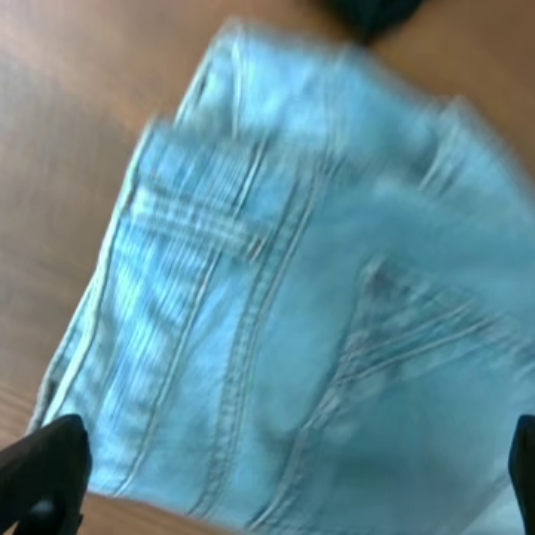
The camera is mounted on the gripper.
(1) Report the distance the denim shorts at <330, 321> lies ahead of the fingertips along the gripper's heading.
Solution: ~14.4 centimetres
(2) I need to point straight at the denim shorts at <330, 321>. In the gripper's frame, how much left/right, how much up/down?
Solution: right: 1.5 centimetres / down: 6.4 centimetres
